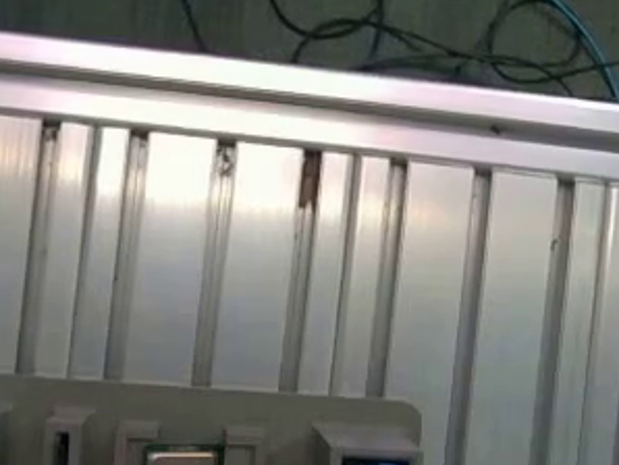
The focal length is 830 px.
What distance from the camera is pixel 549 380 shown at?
1.297ft

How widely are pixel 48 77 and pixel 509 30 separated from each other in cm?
104.2

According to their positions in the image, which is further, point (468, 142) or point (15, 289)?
point (468, 142)

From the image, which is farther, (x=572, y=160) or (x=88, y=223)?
(x=572, y=160)

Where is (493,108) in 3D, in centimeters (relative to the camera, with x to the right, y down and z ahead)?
(8.4, -5.7, 39.4)

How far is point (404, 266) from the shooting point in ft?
1.265

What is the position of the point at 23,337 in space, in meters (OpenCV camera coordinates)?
(-0.130, 0.048, 0.364)

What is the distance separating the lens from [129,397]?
0.357 meters

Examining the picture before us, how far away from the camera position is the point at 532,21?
1302 mm

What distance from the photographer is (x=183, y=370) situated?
0.369 m

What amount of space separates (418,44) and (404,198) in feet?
3.055

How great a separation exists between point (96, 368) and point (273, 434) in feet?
0.279

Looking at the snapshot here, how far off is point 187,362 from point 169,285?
0.036m

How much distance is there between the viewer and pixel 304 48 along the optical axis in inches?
49.20

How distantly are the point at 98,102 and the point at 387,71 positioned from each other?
93.5 cm

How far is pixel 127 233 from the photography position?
1.233ft

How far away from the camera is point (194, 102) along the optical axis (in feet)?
1.248

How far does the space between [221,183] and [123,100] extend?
0.058 m

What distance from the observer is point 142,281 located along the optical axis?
37.0 centimetres

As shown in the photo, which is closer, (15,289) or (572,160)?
(15,289)

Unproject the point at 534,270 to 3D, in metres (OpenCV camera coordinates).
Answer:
(0.104, 0.018, 0.394)
